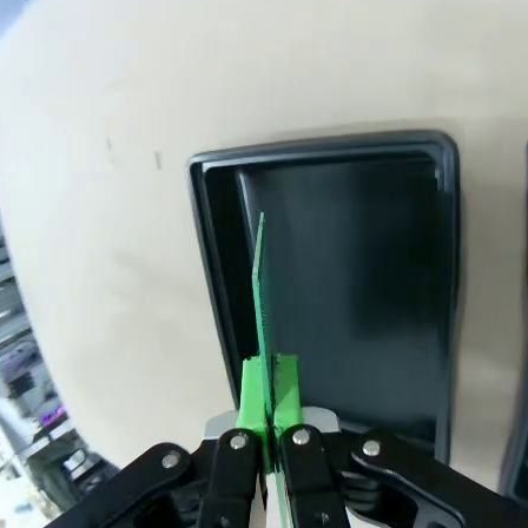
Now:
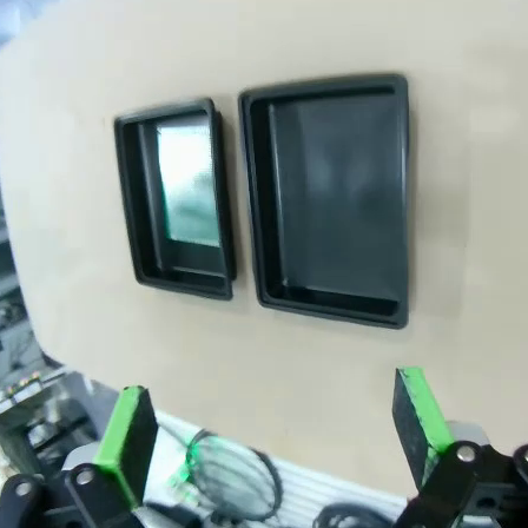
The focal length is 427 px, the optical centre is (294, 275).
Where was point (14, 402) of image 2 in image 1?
[50, 439]
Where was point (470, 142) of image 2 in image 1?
out of view
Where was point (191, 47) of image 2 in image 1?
[351, 16]
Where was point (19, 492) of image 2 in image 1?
on the gripper
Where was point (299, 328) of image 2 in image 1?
out of view
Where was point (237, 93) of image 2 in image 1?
[476, 121]
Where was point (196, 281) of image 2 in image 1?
hidden
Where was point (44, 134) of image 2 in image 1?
[55, 175]
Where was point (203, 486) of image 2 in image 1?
out of view
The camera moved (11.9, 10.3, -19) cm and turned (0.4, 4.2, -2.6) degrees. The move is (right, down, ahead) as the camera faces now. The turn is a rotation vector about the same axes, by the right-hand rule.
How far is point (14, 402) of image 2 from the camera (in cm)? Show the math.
Match in image 1: (50, 439)
Lens distortion: too large to triangulate
Depth ≈ 196.3 cm
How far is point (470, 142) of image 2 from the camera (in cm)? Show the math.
Match in image 1: out of view, so can't triangulate
Depth ≈ 27.8 cm
